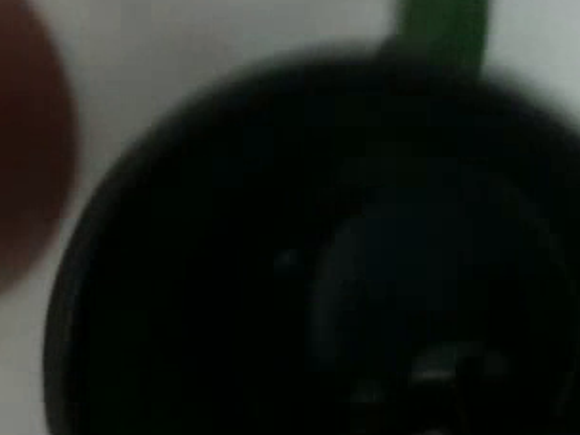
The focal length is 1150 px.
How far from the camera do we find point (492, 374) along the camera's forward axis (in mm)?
150

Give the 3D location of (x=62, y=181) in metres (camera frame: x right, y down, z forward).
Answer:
(-0.042, -0.007, 0.221)

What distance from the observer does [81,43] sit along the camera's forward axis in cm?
22.4

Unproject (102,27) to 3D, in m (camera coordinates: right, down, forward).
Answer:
(-0.035, -0.036, 0.223)

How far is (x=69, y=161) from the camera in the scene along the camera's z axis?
0.22 meters

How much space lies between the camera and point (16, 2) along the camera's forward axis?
216 millimetres

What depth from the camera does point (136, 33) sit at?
22.1 cm

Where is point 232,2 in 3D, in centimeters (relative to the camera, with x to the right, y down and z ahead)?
(-1.1, -4.0, 21.6)

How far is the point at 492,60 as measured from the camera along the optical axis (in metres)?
0.21

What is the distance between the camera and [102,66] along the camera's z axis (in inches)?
8.81

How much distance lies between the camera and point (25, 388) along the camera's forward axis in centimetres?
23.8

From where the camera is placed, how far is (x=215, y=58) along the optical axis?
0.718 ft
